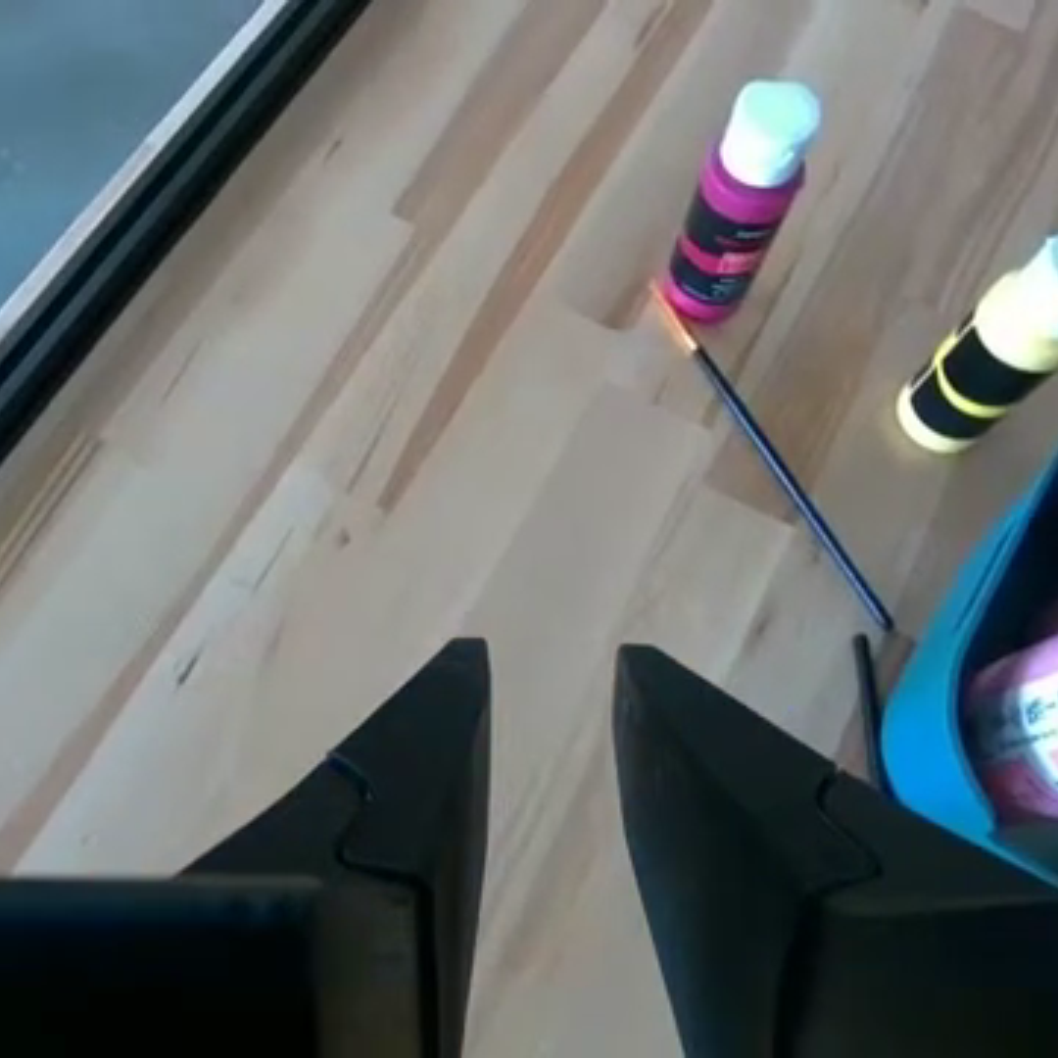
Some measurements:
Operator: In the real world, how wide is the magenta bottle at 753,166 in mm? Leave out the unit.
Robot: 31
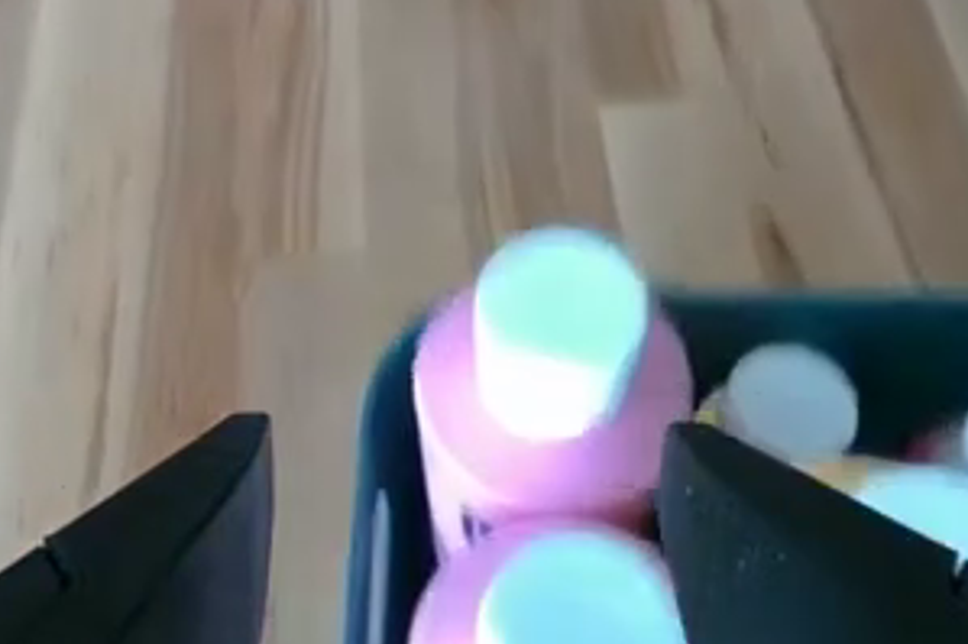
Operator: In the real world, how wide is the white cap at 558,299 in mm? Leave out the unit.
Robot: 26
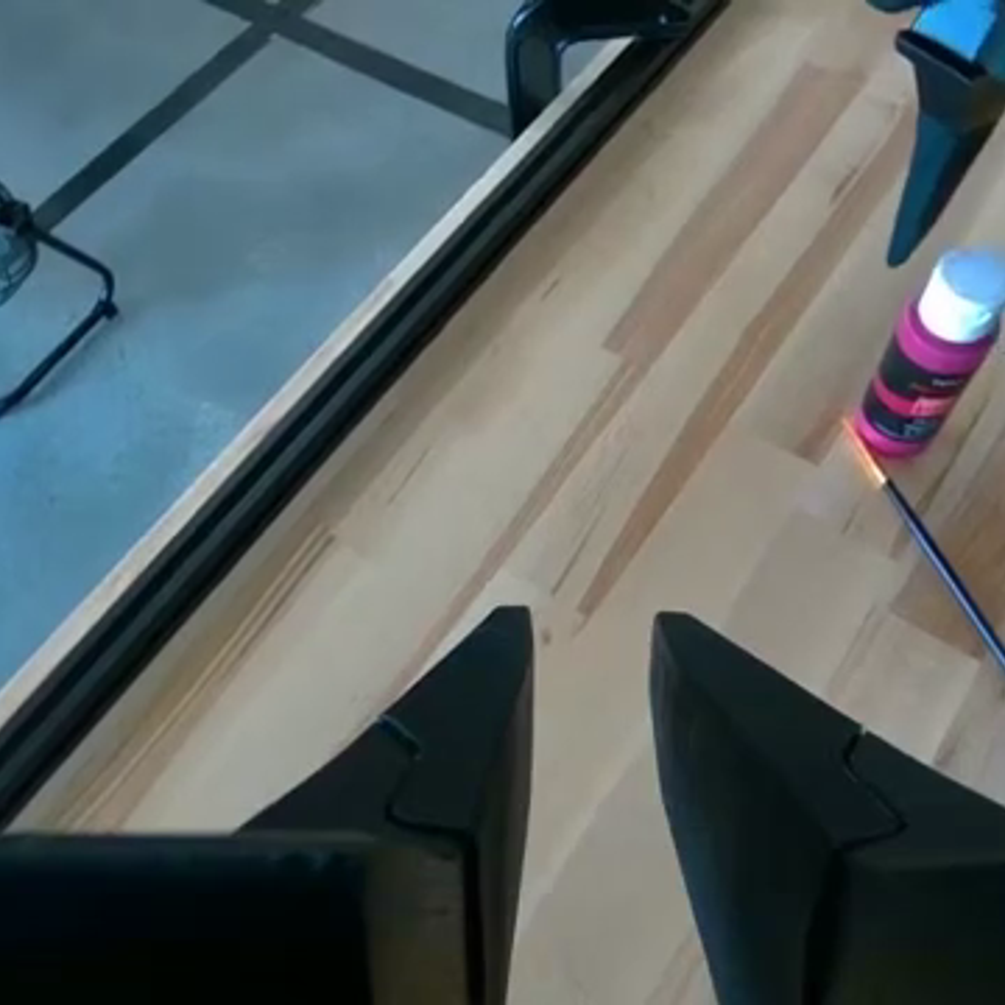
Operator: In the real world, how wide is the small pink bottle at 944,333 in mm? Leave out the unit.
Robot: 32
